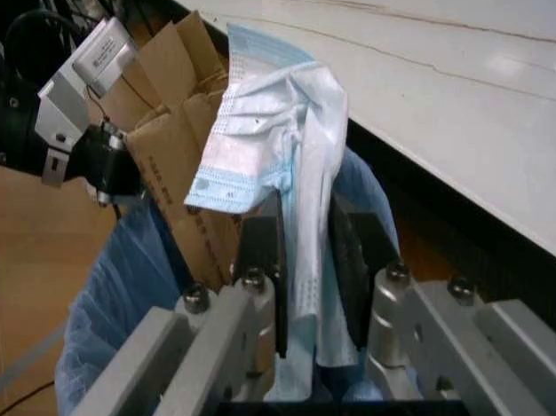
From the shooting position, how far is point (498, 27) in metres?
0.365

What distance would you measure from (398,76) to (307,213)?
26.6 cm

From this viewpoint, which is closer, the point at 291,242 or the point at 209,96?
the point at 291,242

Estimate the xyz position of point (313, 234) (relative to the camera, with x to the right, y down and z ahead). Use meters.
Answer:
(0.015, 0.008, 0.123)

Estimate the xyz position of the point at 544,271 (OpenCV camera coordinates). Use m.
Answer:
(0.187, 0.034, 0.203)

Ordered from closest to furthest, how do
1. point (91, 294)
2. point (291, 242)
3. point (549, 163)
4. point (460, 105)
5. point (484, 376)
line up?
point (484, 376) → point (291, 242) → point (91, 294) → point (549, 163) → point (460, 105)

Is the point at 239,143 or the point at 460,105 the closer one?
the point at 239,143

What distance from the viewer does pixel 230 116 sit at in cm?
15.3

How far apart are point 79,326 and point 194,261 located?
0.082 meters

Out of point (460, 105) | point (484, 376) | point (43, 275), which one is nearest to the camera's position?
point (484, 376)

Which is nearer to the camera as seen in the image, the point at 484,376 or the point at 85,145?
the point at 484,376

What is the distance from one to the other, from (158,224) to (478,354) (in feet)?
0.758

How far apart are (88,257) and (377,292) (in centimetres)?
131.6

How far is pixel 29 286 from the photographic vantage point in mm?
1101

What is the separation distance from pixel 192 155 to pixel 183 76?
0.041 metres

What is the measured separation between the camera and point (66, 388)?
0.161 m

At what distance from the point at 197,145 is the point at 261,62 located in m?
0.070

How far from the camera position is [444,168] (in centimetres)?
24.7

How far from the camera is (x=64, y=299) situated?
1.046 metres

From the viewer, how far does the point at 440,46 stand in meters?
0.356

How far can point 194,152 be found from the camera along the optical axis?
204mm

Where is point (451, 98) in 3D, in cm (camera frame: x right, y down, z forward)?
(18.1, -8.6, 30.0)

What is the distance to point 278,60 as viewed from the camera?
0.159 meters
